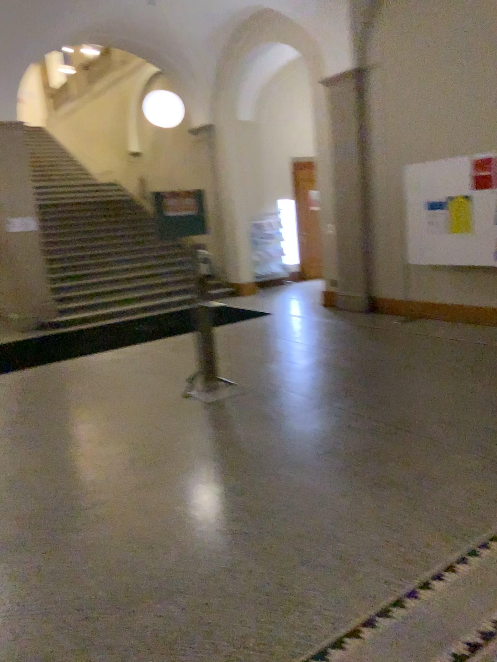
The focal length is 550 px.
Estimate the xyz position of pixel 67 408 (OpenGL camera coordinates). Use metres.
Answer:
(-1.59, -0.75, -4.84)

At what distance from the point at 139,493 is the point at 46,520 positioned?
0.52 metres

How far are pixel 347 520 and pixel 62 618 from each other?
137cm

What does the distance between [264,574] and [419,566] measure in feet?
2.19

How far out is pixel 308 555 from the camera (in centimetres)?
248

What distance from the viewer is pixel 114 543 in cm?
272

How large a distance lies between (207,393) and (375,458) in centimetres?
188

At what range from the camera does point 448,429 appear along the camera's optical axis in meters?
3.71

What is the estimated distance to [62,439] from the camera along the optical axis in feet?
13.6

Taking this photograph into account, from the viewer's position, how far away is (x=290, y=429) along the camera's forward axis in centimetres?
394

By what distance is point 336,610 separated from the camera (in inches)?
84.1

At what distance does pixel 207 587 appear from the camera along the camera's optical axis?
233 cm

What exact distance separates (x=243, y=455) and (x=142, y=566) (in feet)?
3.95

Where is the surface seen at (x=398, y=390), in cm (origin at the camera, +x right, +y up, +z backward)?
(124, -55, -451)

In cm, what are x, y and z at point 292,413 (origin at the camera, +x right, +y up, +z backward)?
(35, -69, -423)

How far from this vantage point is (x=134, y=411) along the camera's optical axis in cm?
461

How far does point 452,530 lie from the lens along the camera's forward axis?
102 inches
